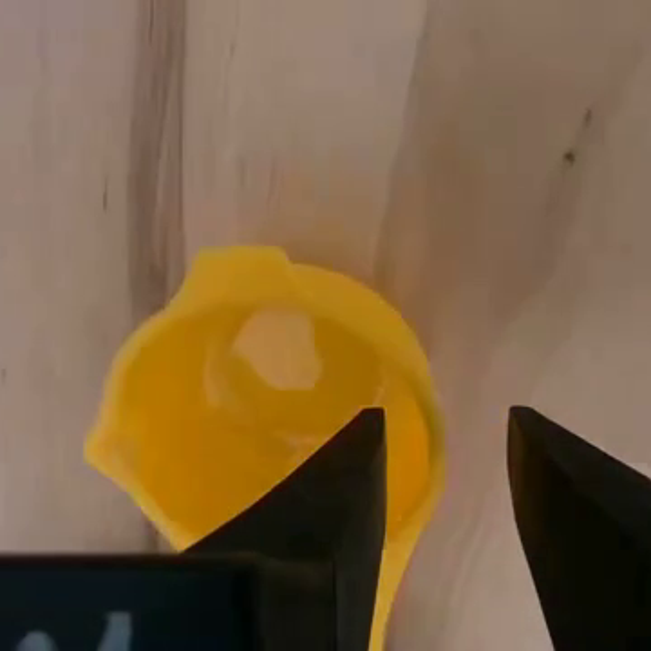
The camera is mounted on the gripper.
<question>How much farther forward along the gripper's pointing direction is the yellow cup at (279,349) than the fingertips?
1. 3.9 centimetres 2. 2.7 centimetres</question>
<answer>2</answer>
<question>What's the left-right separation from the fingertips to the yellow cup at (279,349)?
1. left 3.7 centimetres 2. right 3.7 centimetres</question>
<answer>1</answer>
